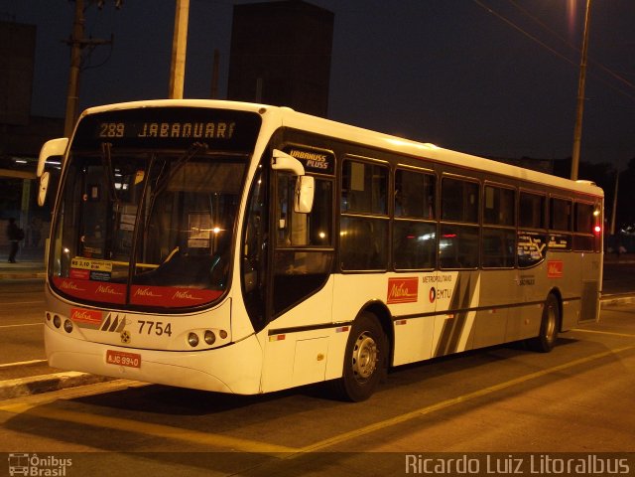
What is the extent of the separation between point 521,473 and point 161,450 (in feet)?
9.60

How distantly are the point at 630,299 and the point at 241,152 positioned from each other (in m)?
22.4

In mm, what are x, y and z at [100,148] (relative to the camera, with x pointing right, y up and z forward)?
(-2136, 885, 8461)

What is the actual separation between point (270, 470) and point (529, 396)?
484 cm

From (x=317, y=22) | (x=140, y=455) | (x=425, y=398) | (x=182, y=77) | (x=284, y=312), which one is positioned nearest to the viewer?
(x=140, y=455)

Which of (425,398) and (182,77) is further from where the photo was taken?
(182,77)

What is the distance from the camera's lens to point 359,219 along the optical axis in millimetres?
9438

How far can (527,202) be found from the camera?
13.8 metres

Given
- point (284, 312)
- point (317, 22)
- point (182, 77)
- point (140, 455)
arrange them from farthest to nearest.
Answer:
point (317, 22)
point (182, 77)
point (284, 312)
point (140, 455)

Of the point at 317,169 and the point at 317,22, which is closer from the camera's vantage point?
the point at 317,169

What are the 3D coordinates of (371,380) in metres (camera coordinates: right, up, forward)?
(0.61, -1.58, 9.61)

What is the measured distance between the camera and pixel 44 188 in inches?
340

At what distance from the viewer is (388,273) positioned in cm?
990

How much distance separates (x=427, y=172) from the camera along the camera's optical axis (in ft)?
35.5

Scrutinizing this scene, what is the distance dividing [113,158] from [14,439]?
280cm

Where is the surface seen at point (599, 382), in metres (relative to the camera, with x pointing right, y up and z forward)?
(3.82, -1.94, 11.63)

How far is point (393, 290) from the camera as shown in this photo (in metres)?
9.98

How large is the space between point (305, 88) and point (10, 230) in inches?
1352

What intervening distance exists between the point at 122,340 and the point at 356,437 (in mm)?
2314

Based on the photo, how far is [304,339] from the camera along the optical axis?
27.5 ft

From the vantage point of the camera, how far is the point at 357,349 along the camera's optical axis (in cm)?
934

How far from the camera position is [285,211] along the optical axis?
8211 mm

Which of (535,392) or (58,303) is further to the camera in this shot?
(535,392)
